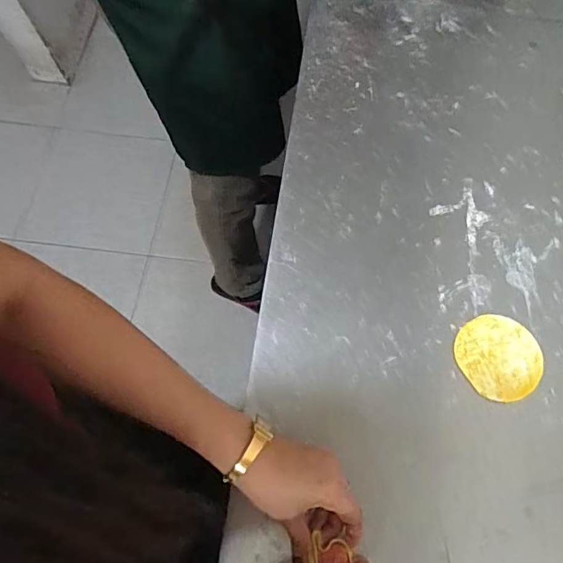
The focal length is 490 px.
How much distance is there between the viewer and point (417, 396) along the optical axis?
493mm

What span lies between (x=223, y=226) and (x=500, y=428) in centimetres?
69.9

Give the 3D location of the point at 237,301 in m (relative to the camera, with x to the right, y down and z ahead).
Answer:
(-0.106, 0.051, 1.304)

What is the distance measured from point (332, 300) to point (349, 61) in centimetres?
33.3

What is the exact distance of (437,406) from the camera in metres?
0.49

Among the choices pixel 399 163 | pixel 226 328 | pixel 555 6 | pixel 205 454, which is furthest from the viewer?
pixel 226 328

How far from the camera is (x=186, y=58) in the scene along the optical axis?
0.74m

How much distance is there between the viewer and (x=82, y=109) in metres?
1.69

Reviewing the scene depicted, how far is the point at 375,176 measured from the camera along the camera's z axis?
1.912 ft

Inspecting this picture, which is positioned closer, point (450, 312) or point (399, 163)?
point (450, 312)

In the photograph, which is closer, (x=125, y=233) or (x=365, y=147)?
(x=365, y=147)

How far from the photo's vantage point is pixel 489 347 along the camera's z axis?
0.50m

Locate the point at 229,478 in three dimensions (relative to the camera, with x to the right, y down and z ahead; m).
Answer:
(-0.039, 0.157, 0.405)

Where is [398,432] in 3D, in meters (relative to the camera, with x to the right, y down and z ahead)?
(0.119, 0.150, 0.484)

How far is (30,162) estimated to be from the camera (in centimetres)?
152.2

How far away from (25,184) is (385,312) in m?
1.33

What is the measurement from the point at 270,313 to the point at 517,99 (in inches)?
16.76

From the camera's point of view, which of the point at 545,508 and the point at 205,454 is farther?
the point at 545,508

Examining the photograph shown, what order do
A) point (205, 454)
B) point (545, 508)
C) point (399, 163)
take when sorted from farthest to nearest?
point (399, 163), point (545, 508), point (205, 454)

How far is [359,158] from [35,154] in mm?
1259

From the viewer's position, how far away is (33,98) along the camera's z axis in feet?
5.59

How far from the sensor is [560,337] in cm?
50.4

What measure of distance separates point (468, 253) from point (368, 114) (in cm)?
21.8
